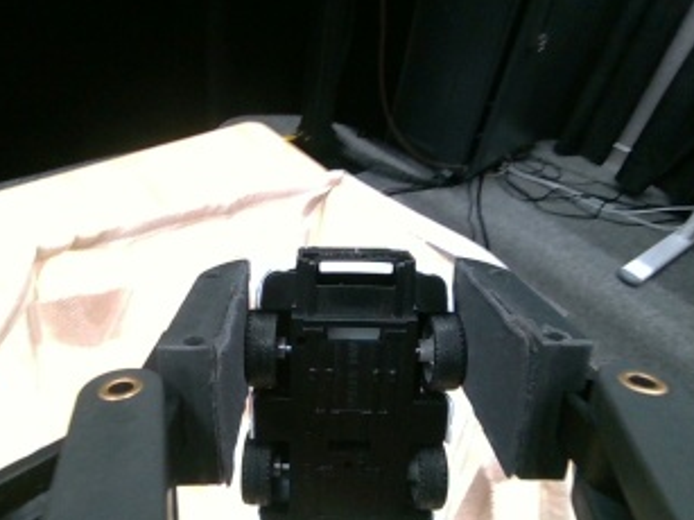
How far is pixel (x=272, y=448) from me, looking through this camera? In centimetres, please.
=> Estimated at 9.5 centimetres.
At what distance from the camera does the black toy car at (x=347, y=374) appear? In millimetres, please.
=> Its depth is about 93 millimetres.
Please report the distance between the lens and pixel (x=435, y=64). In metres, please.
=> I'd estimate 1.438 metres.
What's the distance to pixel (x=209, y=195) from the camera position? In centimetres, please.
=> The depth is 51.6 centimetres.
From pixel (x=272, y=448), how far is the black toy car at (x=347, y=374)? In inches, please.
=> About 0.8 inches.
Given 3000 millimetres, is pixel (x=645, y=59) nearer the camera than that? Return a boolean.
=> True
